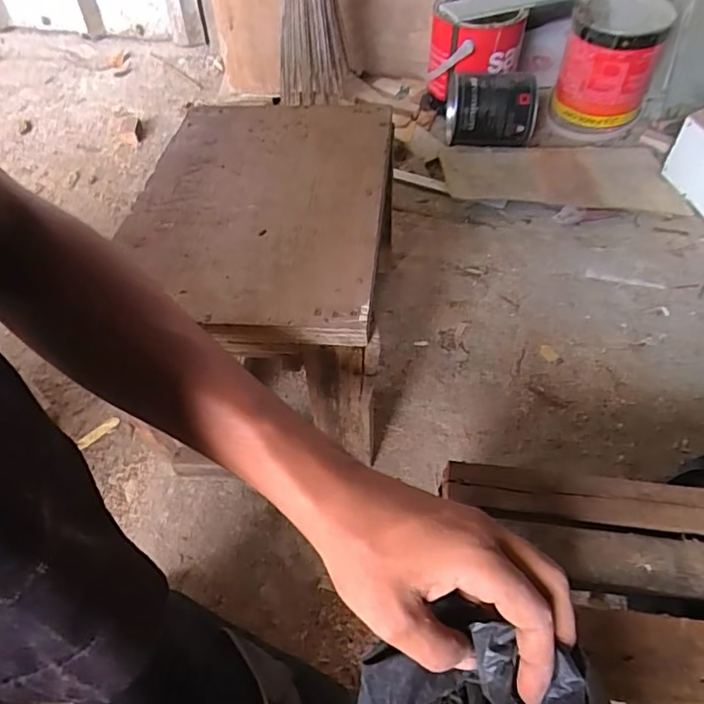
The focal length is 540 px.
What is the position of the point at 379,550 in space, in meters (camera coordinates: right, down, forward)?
(0.013, 0.094, 0.256)

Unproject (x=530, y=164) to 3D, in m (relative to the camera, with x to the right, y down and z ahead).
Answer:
(0.278, -0.292, 0.839)

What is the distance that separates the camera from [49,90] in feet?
3.739

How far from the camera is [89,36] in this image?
1250mm

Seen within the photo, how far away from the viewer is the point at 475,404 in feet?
1.950

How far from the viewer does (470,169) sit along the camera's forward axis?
0.817 metres

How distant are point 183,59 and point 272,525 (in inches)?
45.33

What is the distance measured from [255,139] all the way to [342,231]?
0.592ft

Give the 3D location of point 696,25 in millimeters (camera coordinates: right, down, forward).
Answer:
(566, -537, 886)

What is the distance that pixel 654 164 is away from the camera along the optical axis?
84.3 cm

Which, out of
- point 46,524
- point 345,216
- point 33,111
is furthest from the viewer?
point 33,111

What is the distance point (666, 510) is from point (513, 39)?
783mm

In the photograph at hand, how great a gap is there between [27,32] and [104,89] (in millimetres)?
384

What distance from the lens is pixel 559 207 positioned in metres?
0.787

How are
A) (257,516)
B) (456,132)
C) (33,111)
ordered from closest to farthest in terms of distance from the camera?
(257,516), (456,132), (33,111)

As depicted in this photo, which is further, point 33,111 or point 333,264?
point 33,111

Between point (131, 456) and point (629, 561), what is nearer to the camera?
point (629, 561)

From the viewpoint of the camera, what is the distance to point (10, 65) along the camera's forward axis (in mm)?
1202

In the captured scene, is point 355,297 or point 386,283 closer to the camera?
point 355,297

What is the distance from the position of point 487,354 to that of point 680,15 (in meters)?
0.702

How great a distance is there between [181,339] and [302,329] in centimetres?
10.4

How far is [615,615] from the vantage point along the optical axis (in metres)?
0.311

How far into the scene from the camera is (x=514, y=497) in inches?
14.12
